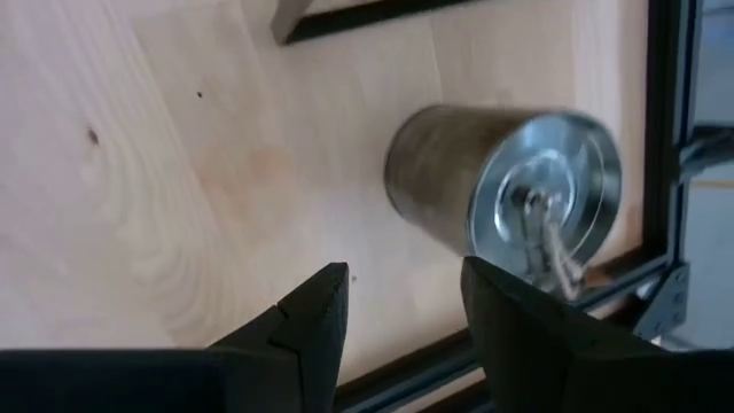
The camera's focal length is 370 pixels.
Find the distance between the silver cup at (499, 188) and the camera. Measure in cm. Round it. Roughly 15 cm.
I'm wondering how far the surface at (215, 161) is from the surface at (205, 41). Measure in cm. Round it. Close to 6 cm.
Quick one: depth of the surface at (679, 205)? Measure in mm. Roughly 283 mm.
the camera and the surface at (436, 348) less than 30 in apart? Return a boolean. true
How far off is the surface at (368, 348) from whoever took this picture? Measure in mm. The surface at (368, 348) sits about 252 mm away.
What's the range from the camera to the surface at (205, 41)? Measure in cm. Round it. Roughly 17 cm from the viewpoint.
